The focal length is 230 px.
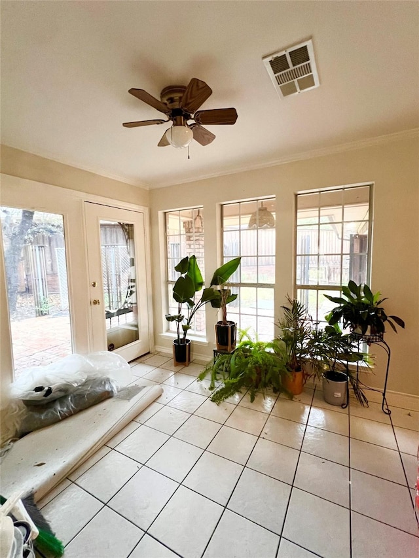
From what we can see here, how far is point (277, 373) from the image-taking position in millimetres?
2459

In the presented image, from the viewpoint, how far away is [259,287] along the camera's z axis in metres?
3.03

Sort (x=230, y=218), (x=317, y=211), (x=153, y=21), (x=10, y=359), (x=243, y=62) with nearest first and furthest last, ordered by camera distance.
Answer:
(x=153, y=21) → (x=243, y=62) → (x=10, y=359) → (x=317, y=211) → (x=230, y=218)

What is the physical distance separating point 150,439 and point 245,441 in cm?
77

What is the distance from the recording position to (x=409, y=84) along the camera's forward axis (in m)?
1.52

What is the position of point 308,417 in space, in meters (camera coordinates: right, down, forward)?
(0.90, 1.26, 2.12)

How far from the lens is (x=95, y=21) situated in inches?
42.4

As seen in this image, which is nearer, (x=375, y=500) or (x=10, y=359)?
(x=375, y=500)

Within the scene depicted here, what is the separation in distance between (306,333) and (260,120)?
2001 mm

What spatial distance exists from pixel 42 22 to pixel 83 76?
0.32m

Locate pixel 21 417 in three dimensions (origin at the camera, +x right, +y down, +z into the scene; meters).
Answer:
(-1.58, 1.17, 1.96)

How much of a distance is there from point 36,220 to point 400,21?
9.70 feet

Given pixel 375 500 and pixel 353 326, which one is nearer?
pixel 375 500

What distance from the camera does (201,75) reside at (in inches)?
55.8

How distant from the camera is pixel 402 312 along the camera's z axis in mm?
2268

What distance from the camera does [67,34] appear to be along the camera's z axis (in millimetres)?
1135

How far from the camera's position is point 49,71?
1.35 metres

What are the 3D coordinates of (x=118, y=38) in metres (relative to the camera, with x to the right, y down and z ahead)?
(-0.46, -1.20, 1.16)

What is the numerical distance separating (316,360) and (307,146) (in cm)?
218

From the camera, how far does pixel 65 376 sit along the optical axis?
2240 millimetres

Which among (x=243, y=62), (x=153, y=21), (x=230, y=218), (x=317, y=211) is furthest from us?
(x=230, y=218)

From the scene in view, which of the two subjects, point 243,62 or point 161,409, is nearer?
point 243,62

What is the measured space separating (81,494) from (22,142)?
2.81 m
